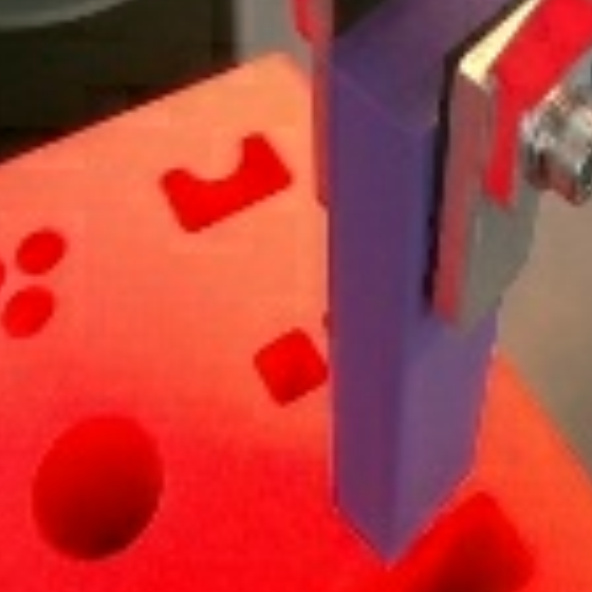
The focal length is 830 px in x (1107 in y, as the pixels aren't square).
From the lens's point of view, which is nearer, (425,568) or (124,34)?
(425,568)

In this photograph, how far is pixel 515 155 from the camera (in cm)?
11.1

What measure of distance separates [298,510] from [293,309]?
0.057 metres

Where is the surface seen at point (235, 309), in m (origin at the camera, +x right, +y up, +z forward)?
(-0.019, -0.004, 0.264)

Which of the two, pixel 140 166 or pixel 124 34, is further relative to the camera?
pixel 124 34

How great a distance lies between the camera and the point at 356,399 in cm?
16.8

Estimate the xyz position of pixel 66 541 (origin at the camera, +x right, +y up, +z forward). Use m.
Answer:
(-0.067, -0.054, 0.245)

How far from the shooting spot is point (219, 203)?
299 mm

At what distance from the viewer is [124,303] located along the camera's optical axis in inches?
10.42

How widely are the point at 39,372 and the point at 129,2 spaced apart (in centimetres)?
13.8

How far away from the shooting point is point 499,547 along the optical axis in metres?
0.230

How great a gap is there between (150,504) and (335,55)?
149 mm

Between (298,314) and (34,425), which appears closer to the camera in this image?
(34,425)

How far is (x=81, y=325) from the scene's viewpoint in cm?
26.0

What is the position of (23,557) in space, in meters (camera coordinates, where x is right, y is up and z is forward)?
(-0.070, -0.051, 0.217)

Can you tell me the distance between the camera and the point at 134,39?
0.351 meters

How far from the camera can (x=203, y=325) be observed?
0.261 m

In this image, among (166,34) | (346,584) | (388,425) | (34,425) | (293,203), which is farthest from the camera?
(166,34)

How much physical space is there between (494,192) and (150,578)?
134 millimetres

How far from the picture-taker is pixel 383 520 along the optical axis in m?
0.186

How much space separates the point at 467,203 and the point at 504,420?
132 millimetres

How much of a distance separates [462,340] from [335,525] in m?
0.074

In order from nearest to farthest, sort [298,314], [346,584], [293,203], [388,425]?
[388,425]
[346,584]
[298,314]
[293,203]
